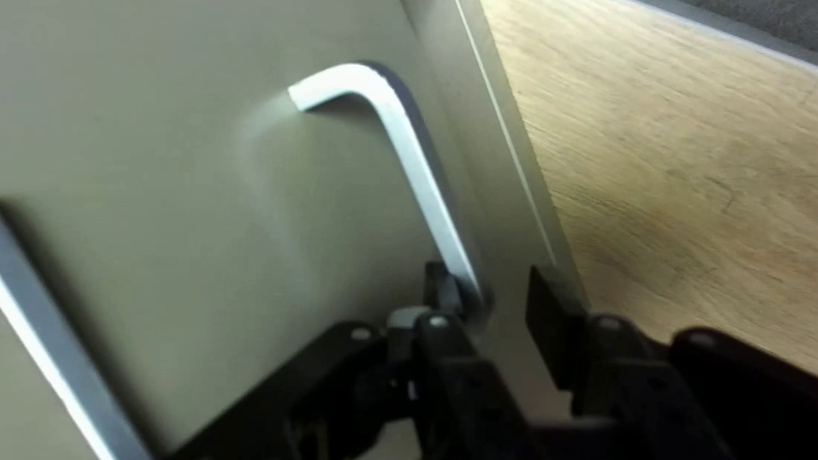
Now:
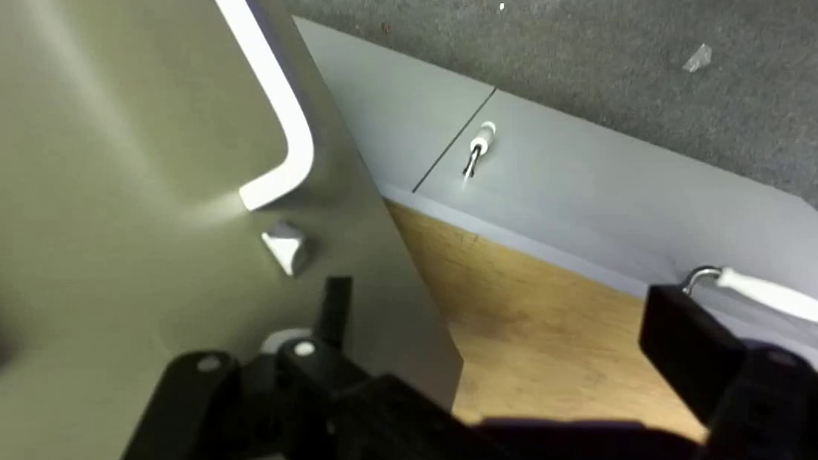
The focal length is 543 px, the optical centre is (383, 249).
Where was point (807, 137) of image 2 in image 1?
out of view
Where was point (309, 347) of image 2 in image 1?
on the gripper
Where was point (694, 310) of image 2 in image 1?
on the gripper
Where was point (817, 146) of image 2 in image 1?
out of view
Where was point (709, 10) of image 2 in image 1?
out of view
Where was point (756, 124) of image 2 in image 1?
out of view
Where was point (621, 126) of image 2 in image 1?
out of view
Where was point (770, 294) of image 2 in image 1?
out of view
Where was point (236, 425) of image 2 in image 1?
on the gripper
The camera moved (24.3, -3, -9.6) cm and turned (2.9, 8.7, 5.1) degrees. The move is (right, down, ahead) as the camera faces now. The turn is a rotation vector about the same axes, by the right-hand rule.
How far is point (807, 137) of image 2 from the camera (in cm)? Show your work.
In image 1: out of view, so can't triangulate
Depth: about 114.1 cm
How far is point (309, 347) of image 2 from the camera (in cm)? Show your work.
In image 1: it moves with the camera, so can't triangulate
Depth: about 11.6 cm
